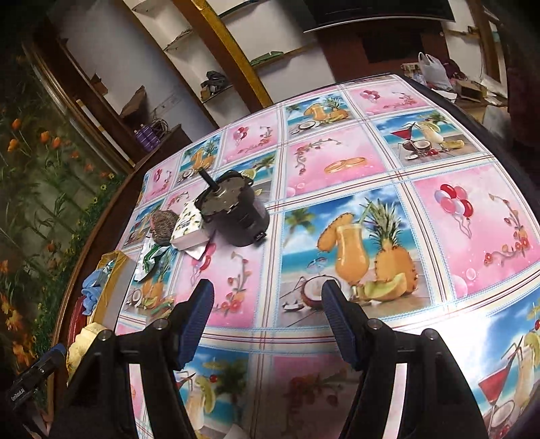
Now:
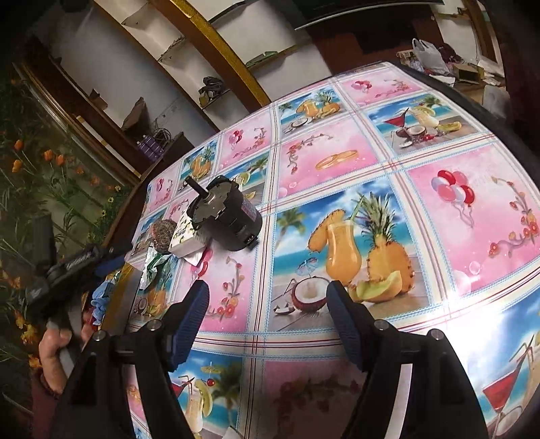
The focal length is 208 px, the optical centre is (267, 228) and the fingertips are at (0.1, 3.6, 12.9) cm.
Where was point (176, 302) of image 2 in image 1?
[180, 299]
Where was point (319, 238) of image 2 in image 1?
[328, 239]
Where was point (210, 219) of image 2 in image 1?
[221, 213]
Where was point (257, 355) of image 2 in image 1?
[265, 351]
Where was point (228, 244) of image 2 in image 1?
[234, 239]
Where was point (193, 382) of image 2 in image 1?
[194, 378]
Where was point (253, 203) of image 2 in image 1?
[261, 200]
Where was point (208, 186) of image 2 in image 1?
[217, 180]
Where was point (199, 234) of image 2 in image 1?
[204, 228]
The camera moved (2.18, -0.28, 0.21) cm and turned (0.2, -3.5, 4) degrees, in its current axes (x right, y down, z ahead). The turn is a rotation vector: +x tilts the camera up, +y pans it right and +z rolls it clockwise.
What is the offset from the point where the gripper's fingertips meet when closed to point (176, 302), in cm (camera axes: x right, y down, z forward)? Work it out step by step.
In image 1: (180, 299)
Lens distortion: too large to triangulate
Depth by eye ≈ 23.8 cm
Right of the camera ≈ -11.7 cm
Down from the camera ≈ 9.4 cm
Offset = (right, down, depth) - fingertips = (-11.7, 9.4, 23.8) - (0.1, 3.6, 12.9) = (-11.8, 5.8, 10.9) cm
Between the fingers? no
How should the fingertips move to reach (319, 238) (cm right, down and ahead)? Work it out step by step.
In image 1: (328, 239)
Lens distortion: small
Without the rotation = (328, 239) rotated by (-0.2, 3.5, -4) degrees = (343, 235)
Disparity in x = 343 - 319 = 24 px
Pixels from centre = 343 - 267 = 76 px
Depth = (focal length * move right - pixels from centre * move ahead) / disparity = (208 * 2.18 - 76 * 0.21) / 24 = (453.44 - 15.96) / 24 = 437.48 / 24 = 18.2 cm
Right of the camera = (x - centre x) * depth / focal length = (319 - 267) * 18.2 / 208 = 4.5 cm
Down from the camera = (y - centre y) * depth / focal length = (238 - 228) * 18.2 / 208 = 0.9 cm
Offset = (right, down, depth) - fingertips = (4.5, 0.9, 18.2) - (0.1, 3.6, 12.9) = (4.4, -2.7, 5.3) cm
Between the fingers? no
